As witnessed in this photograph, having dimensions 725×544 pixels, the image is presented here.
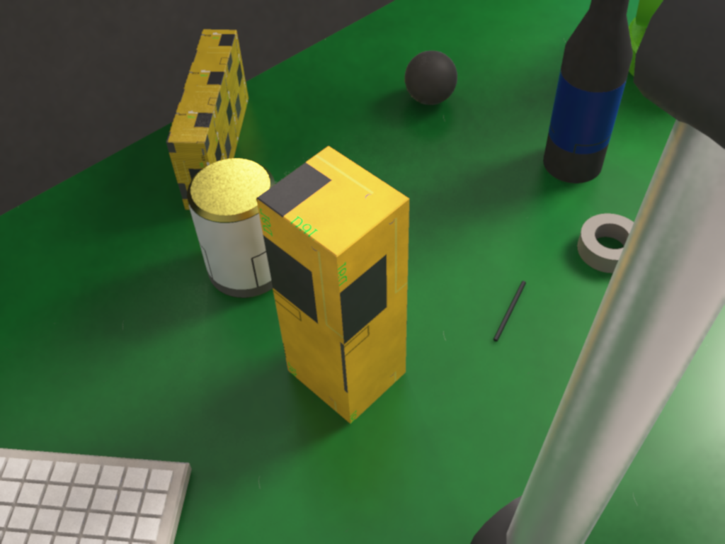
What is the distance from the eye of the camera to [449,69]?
874mm

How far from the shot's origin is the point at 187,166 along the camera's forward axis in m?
0.774

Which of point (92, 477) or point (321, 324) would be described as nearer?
point (321, 324)

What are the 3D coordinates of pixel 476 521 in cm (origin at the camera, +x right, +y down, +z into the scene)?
(8.5, 18.6, 61.4)

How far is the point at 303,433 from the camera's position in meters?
0.664

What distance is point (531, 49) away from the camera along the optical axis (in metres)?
0.968

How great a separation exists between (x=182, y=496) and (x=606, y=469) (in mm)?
363

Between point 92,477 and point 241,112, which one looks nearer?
point 92,477

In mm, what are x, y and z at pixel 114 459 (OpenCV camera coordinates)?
(-193, 145, 639)

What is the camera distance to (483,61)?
3.140ft

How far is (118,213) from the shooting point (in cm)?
82.2

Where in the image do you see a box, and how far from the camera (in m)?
(339, 278), 0.520 m

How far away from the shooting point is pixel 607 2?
0.687 m

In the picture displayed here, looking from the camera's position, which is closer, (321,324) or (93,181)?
(321,324)

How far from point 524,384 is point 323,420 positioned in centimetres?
17.0

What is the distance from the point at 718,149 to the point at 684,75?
25mm

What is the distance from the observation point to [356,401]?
65.0 centimetres

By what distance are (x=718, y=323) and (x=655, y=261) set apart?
49.3 cm
